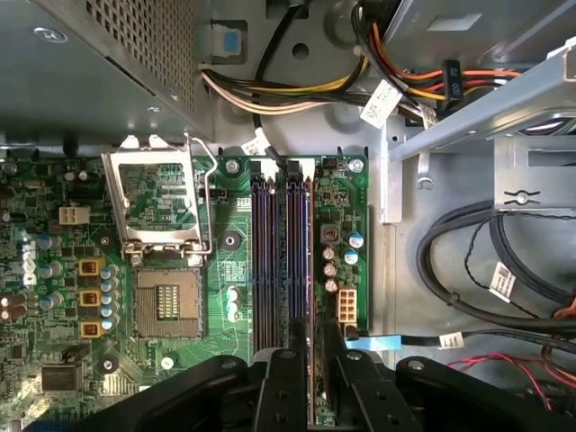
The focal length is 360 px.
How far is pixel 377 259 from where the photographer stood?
0.22 metres

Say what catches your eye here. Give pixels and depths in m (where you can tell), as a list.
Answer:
- ram (312, 377)
- open processor socket (166, 301): 0.210 m

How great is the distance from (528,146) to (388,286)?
10.9 centimetres

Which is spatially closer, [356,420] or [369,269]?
[356,420]

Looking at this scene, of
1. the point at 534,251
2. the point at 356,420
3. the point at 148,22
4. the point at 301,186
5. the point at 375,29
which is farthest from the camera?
the point at 534,251

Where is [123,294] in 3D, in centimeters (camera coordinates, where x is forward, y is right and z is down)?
(21.2, -9.9, 4.5)

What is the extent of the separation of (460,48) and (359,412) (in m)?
0.17

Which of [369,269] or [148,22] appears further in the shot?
[369,269]

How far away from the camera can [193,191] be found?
187 mm

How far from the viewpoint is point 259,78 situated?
212mm

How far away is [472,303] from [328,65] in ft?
0.57

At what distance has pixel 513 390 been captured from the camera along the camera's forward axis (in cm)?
22.3

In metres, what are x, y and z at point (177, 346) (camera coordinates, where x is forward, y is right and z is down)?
(0.213, -0.067, 0.076)

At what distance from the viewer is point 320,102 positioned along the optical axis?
0.681 feet

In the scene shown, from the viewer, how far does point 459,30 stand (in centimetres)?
15.3

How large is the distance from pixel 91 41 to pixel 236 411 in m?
0.11

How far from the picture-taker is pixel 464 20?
14.5 centimetres

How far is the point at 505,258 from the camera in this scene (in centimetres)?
19.2
